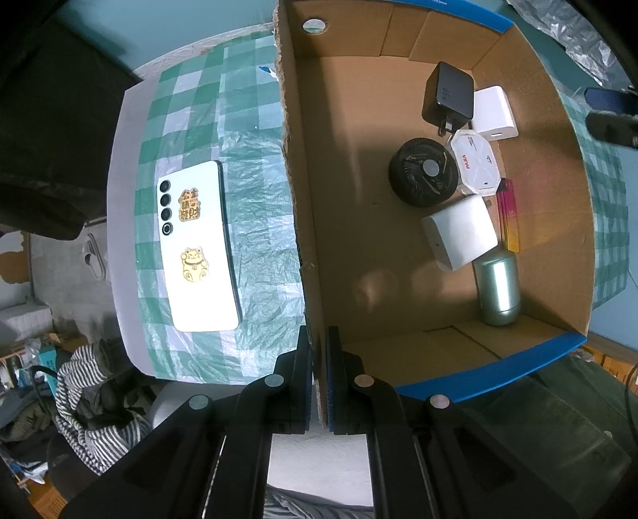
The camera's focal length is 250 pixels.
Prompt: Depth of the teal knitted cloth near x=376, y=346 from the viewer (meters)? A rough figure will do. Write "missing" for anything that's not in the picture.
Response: missing

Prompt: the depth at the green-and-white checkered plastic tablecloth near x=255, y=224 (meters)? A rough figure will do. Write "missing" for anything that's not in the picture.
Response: 0.21 metres

